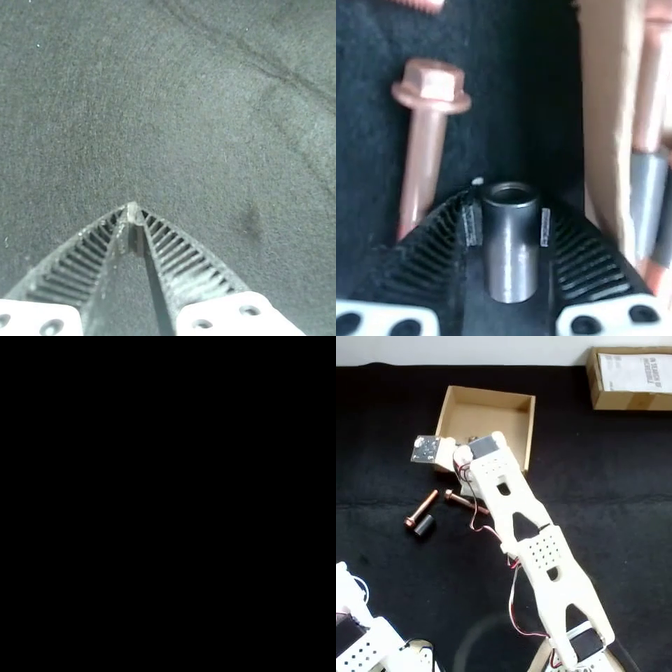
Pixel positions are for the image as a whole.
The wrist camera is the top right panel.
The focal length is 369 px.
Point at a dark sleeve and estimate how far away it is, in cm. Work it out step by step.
Location: (508, 249)
Opposite edges: (514, 182), (520, 302)
Size in pixels = √((520 − 514)² + (302 − 182)²) = 120 px
Real size ≈ 4.1 cm
Distance from the camera = focal length × real size ÷ size in pixels = 369 × 4.1 ÷ 120 = 12.6 cm
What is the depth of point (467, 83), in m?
0.124
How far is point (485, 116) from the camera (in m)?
0.129
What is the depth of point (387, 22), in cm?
11.2
